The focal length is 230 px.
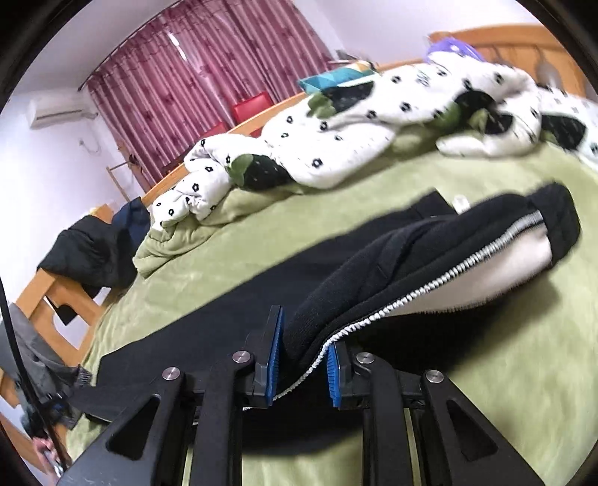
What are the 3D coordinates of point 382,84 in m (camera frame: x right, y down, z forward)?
(0.197, -0.425, 0.436)

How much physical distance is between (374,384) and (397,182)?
1.505 ft

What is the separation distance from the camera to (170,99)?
161.1cm

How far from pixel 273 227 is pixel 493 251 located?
1.602 feet

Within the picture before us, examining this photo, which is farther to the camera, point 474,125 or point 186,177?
point 186,177

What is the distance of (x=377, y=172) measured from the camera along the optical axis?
51.6 centimetres

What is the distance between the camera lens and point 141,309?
575 mm

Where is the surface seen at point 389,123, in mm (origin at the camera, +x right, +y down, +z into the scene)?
(208, -318, 464)

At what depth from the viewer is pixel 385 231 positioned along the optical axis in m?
0.305

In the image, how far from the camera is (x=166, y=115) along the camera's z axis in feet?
5.556

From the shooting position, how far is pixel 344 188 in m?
0.520

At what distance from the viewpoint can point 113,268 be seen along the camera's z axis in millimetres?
737

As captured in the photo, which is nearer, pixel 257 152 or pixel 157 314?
pixel 157 314

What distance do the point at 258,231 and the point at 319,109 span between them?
1.227 feet

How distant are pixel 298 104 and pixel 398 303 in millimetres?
702

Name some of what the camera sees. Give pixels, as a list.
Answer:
- pants [430,243]
- blanket [523,355]

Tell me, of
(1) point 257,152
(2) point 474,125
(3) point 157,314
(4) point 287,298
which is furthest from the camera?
(1) point 257,152

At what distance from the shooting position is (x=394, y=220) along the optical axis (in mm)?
310
